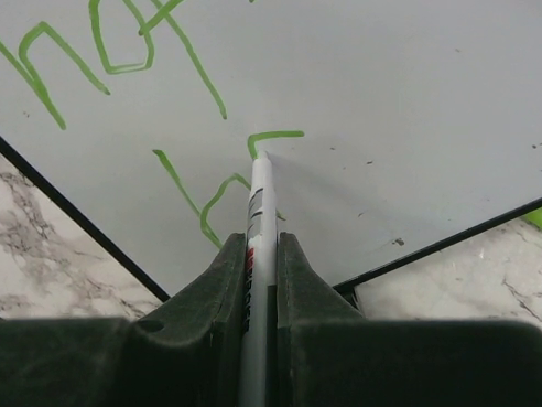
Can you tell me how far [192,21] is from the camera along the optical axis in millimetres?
145

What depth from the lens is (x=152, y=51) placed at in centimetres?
15.0

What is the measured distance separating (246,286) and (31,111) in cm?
10.9

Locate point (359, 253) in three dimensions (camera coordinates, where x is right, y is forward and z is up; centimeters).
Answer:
(4.4, 21.7, -2.5)

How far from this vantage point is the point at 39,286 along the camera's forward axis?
1.071 ft

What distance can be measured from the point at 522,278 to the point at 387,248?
2.96 inches

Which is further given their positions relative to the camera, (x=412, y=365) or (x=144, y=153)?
(x=144, y=153)

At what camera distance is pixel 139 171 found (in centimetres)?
17.8

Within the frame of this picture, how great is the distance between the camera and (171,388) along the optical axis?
0.045m

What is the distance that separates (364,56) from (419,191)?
7.1cm

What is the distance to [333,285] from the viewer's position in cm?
23.0

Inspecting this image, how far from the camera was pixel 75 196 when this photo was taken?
0.599ft

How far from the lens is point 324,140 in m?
0.177

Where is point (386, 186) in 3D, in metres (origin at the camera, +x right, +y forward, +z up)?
(0.052, 0.194, 0.008)

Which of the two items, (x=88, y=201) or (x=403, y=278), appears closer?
(x=88, y=201)

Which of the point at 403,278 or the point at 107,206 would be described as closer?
the point at 107,206

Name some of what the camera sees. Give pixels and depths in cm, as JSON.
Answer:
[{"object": "white marker", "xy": [260, 220], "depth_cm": 14.0}]

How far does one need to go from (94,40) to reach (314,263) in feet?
0.454
